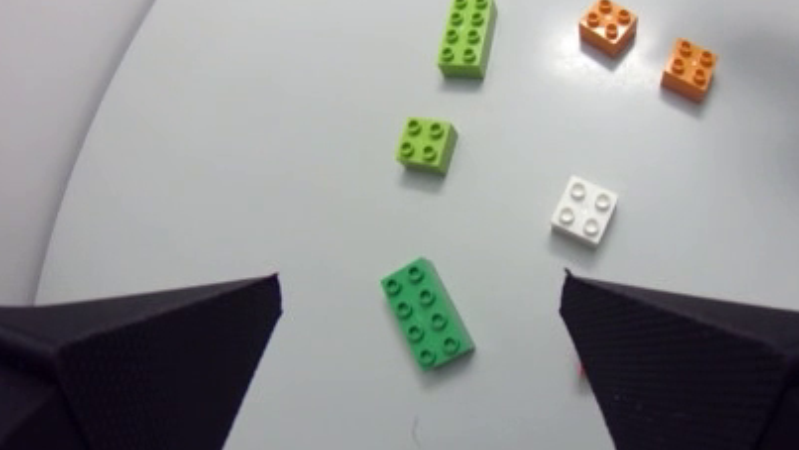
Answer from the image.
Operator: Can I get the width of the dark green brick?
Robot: 3.6 cm.
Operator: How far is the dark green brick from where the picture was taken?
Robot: 25.6 cm.
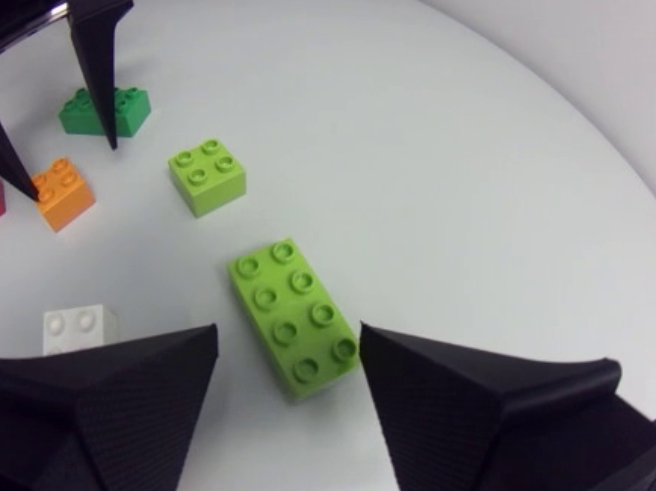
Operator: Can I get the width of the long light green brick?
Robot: 3.2 cm.
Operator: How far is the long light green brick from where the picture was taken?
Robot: 13.4 cm.
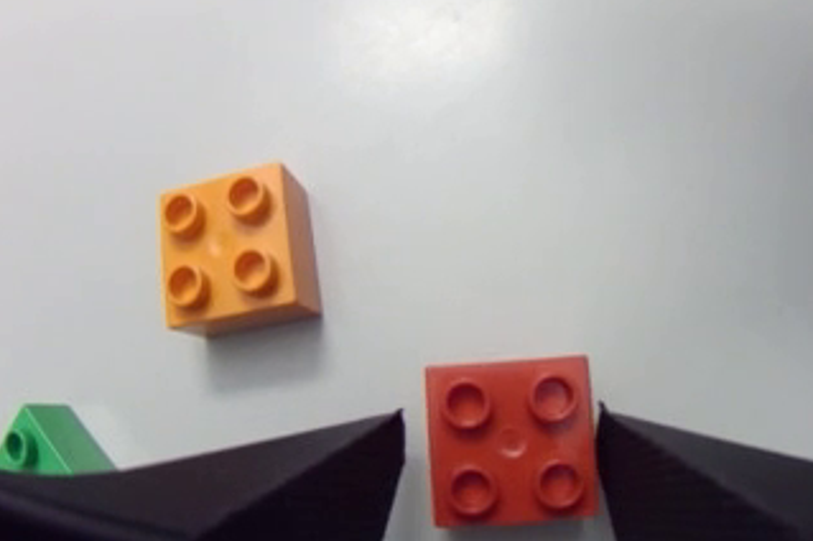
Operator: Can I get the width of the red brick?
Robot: 3.5 cm.
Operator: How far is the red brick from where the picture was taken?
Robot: 11.4 cm.
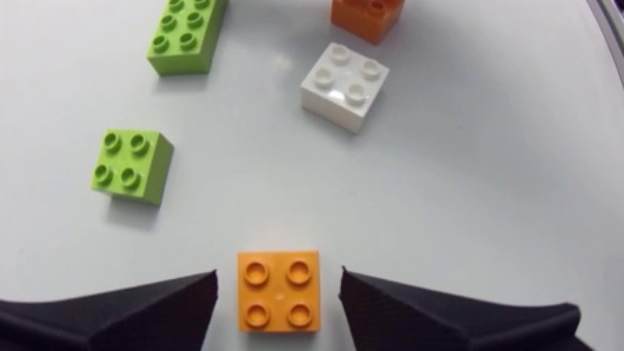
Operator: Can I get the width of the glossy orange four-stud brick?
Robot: 3.1 cm.
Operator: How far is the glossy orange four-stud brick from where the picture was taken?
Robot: 11.4 cm.
